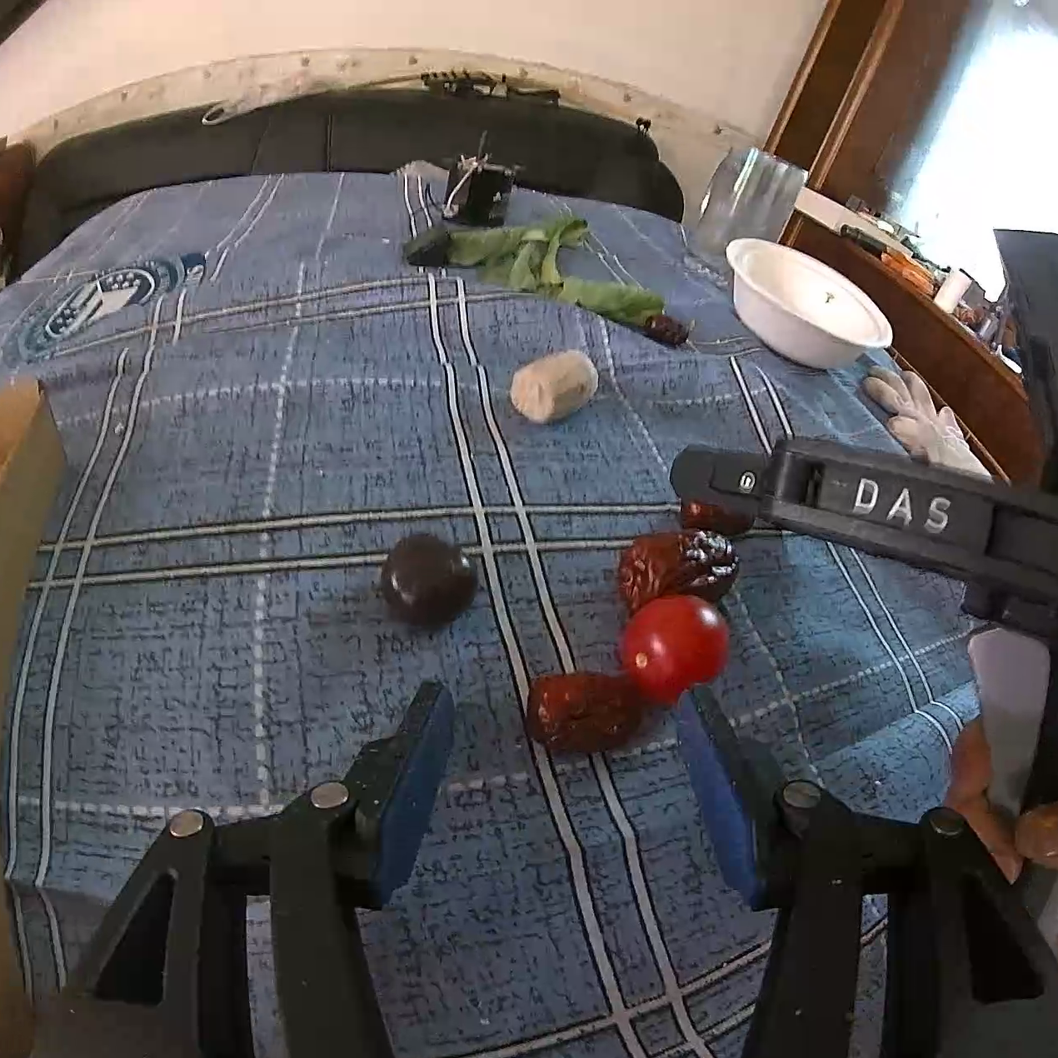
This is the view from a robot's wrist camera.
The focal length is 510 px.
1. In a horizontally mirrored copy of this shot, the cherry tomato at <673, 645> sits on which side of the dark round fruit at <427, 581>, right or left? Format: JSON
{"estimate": "left"}
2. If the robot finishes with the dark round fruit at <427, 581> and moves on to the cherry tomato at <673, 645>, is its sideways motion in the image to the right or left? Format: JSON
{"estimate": "right"}
